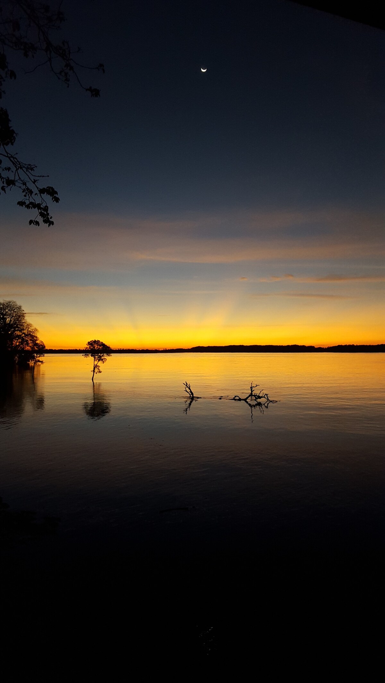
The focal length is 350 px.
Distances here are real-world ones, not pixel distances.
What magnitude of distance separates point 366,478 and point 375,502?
165 inches

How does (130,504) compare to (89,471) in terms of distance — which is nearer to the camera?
(130,504)

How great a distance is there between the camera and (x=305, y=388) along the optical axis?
7481 centimetres

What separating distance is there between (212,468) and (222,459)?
7.52 feet

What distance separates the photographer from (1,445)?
29.2 metres

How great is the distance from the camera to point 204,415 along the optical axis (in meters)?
44.6

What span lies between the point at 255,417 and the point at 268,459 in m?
18.4

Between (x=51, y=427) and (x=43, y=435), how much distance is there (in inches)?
144

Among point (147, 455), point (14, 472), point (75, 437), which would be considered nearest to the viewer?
point (14, 472)

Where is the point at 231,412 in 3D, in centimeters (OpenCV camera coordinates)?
(516, 954, 4672)

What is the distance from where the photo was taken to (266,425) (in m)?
38.5

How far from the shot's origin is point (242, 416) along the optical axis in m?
43.7

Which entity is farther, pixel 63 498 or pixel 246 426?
pixel 246 426

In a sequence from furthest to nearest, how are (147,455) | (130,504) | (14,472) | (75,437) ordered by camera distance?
(75,437) → (147,455) → (14,472) → (130,504)

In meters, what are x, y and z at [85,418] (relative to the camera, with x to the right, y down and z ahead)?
(-12.80, 9.24, 42.03)

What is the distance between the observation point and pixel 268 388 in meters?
73.4

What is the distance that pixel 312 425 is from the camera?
38.2 m

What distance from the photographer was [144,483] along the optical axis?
2042 cm

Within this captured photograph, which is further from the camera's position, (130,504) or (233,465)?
(233,465)

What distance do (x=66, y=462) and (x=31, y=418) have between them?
1991 centimetres

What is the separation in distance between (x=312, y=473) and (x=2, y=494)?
18159mm

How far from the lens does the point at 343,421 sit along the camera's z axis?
132ft

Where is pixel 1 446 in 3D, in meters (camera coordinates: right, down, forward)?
(-15.75, 8.69, 28.83)
